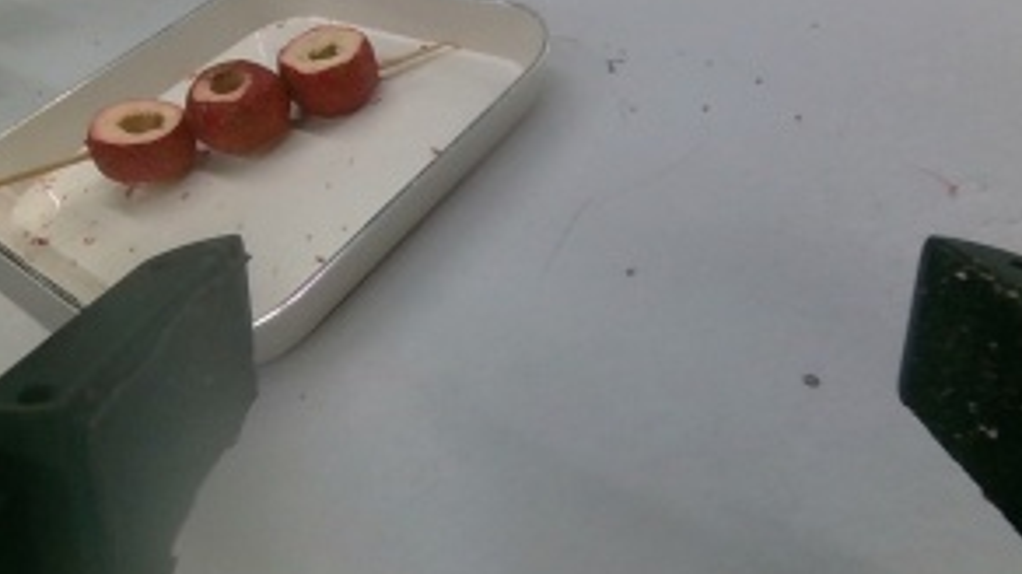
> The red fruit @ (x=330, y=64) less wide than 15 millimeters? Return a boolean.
false
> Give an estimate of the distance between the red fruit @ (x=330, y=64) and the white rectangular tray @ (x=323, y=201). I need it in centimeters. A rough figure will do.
Best guess: 5 centimeters.
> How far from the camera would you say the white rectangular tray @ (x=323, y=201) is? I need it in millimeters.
The camera is 212 millimeters from the white rectangular tray @ (x=323, y=201).
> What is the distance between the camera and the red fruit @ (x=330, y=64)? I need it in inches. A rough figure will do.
The red fruit @ (x=330, y=64) sits about 9 inches away.
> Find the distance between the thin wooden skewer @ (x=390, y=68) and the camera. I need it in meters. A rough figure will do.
About 0.26 meters from the camera.
